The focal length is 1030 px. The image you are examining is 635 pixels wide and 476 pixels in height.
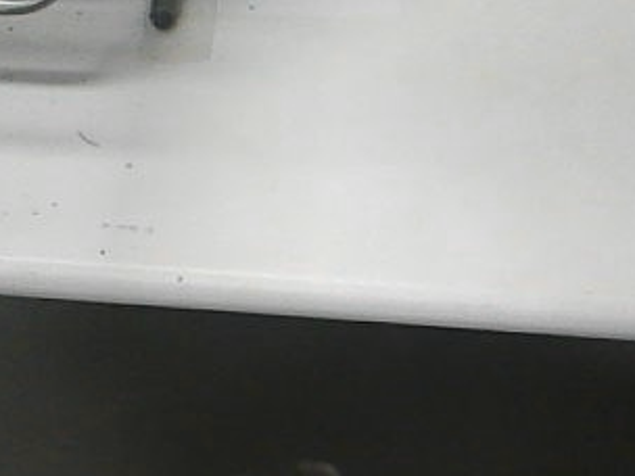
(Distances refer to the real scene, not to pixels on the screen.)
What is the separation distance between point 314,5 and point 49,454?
0.81 meters

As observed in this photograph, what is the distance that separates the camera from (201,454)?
1.09 metres

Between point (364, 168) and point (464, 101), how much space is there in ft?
0.16

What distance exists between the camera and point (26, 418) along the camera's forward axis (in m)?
1.13

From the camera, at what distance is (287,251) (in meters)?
0.38

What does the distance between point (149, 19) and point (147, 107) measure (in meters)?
0.04

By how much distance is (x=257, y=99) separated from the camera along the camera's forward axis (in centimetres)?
40.9

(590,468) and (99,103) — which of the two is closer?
(99,103)

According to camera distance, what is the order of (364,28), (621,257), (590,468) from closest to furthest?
(621,257)
(364,28)
(590,468)

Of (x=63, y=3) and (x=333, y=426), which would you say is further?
(x=333, y=426)

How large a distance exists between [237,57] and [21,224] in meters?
0.11

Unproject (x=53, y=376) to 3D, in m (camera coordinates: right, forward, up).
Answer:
(-0.297, 1.140, -0.156)

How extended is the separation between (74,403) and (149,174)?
30.90 inches

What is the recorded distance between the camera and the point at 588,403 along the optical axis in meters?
1.06

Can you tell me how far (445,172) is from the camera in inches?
15.42

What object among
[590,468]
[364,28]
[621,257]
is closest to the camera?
[621,257]

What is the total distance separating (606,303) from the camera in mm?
368

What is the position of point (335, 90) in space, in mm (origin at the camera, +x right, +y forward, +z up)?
(7, 409, 58)

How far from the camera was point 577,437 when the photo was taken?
106.5 cm

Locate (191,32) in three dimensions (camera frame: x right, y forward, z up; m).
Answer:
(-0.052, 0.423, 0.084)

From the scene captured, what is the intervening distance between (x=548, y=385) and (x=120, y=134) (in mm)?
747

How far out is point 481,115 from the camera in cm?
40.0
